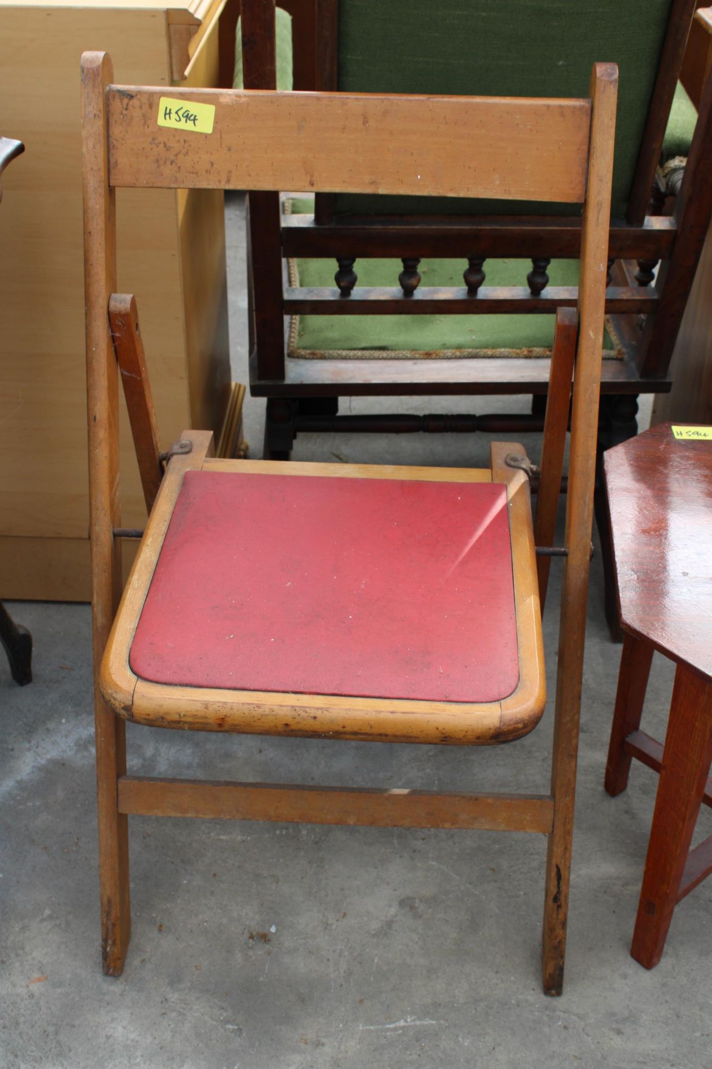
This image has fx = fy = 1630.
Operator: Figure out the length of the red vinyl seat cushion.
A. 0.5 ft
B. 1.0 ft
Robot: B.
Operator: Please tell me how long the chair backrest slat at 350,141 is.
A. 1.3 ft
B. 0.6 ft
C. 0.3 ft
Robot: A.
Operator: What's the wooden folding chair at 339,534's width?
A. 13.5 ft
B. 1.4 ft
C. 2.9 ft
D. 6.3 ft
Robot: B.
Operator: Please tell me the depth of the dark wood table leg at 628,709 as seen from the camera.
A. 8.2 ft
B. 5.2 ft
Robot: B.
